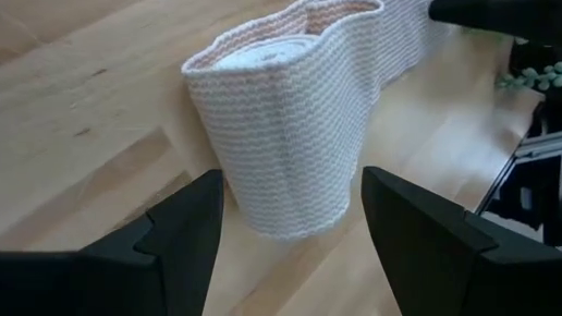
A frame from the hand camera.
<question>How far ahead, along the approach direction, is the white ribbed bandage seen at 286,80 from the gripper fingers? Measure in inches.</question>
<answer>Around 0.9 in.</answer>
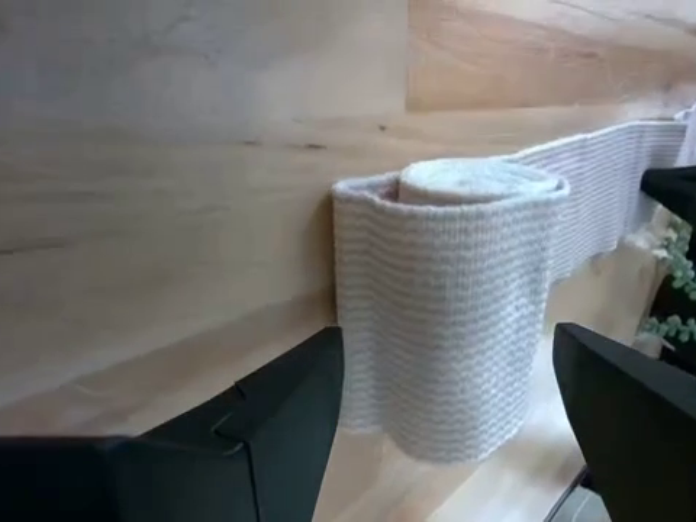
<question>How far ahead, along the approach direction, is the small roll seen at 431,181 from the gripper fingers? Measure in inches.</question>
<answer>Around 1.2 in.</answer>
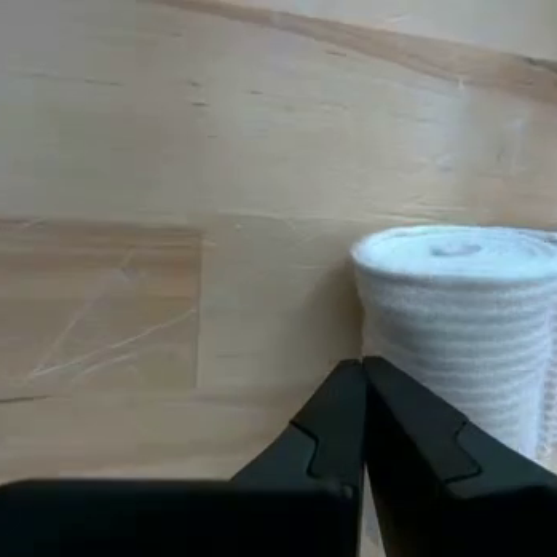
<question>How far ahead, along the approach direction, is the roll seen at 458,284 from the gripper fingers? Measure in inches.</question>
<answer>Around 0.3 in.</answer>
